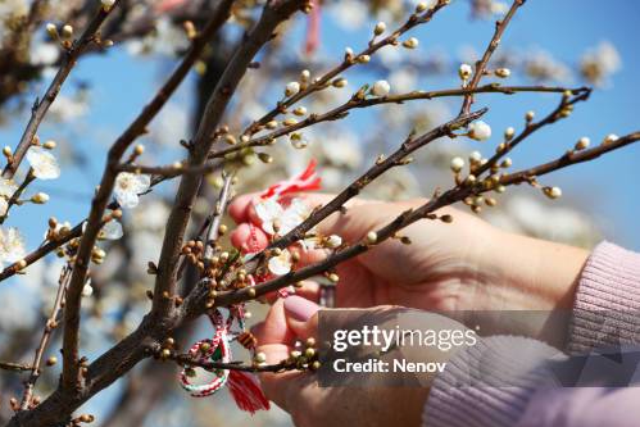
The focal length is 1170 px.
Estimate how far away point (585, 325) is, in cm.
65.7
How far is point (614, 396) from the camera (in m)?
0.541
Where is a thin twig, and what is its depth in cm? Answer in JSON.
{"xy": [381, 101], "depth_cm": 53.8}
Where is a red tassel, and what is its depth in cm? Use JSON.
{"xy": [295, 184], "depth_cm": 66.5}
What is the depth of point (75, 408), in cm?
53.8
